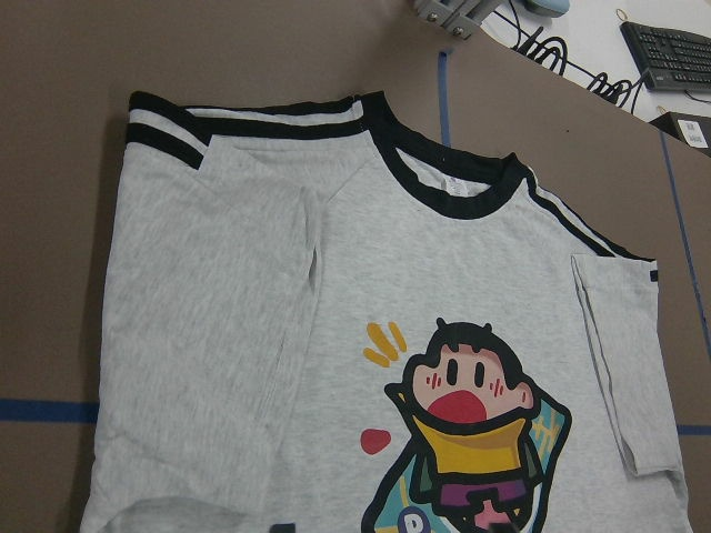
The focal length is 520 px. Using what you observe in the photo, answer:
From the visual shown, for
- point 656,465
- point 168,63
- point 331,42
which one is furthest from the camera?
point 656,465

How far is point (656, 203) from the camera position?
2.100ft

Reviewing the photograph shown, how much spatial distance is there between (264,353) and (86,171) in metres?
0.147

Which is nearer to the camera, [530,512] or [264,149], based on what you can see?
[264,149]

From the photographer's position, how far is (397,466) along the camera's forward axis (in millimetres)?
340

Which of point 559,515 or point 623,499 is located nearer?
point 559,515

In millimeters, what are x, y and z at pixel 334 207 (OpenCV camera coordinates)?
(-15, -45, 375)

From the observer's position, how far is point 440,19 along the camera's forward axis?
490 mm

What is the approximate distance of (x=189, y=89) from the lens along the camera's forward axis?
1.129 feet

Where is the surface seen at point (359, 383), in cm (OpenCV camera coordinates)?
(0.2, 7.6, 34.3)

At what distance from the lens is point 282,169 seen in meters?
0.359

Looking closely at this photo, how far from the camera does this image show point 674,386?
543 millimetres

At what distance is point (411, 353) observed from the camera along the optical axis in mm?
373

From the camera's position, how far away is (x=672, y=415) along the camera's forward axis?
1.674ft

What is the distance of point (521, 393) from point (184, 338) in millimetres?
271

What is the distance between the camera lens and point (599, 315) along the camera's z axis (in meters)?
0.500

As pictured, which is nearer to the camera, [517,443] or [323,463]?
[323,463]

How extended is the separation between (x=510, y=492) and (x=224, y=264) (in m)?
0.267

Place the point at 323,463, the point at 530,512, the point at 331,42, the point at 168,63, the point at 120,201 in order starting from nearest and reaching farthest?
the point at 120,201 → the point at 323,463 → the point at 168,63 → the point at 530,512 → the point at 331,42

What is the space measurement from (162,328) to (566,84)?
1.770 ft

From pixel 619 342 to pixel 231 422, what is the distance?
391 mm

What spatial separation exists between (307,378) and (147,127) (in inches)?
7.06

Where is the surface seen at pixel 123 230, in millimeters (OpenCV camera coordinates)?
(-130, -22, 288)
